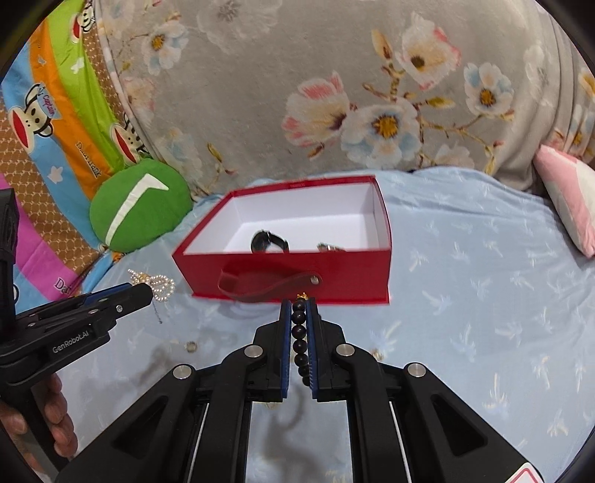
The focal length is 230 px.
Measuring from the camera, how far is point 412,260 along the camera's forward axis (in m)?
0.35

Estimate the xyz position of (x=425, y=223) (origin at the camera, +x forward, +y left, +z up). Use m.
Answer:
(0.420, -0.260, 0.054)

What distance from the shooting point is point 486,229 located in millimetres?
362

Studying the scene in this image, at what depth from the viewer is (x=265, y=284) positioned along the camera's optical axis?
1.037 feet

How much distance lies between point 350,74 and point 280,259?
449mm

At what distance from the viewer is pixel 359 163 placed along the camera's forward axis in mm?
587

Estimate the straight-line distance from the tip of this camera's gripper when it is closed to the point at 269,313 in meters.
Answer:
0.20

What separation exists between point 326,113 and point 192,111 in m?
0.36

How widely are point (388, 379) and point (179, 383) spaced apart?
0.07 m

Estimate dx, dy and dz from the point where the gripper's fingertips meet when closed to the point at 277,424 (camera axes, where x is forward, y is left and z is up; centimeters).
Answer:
(6.0, 2.3, -14.6)

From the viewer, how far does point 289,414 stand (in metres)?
0.20

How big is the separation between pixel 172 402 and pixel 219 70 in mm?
629

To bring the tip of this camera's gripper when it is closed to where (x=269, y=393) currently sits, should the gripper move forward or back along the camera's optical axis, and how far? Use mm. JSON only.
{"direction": "back", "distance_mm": 64}

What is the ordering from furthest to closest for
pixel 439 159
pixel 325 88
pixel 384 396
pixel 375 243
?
pixel 439 159 > pixel 325 88 > pixel 375 243 > pixel 384 396

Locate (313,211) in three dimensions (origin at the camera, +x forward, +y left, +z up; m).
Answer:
(0.504, -0.033, 0.084)

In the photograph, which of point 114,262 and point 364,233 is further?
point 114,262

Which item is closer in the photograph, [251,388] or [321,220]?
[251,388]

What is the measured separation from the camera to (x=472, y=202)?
0.42 metres

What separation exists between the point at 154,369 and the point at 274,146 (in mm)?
576

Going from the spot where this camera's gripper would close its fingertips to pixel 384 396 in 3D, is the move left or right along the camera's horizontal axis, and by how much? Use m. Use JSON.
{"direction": "right", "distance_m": 0.024}

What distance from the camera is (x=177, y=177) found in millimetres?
670

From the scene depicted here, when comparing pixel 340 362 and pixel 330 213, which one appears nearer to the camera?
pixel 340 362

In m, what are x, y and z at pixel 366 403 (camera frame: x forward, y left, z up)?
(0.053, -0.019, -0.044)

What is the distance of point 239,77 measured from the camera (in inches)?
16.95

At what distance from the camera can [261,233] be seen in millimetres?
421

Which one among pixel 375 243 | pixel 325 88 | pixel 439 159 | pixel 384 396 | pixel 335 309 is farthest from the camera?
pixel 439 159

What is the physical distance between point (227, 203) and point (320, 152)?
11.07 inches
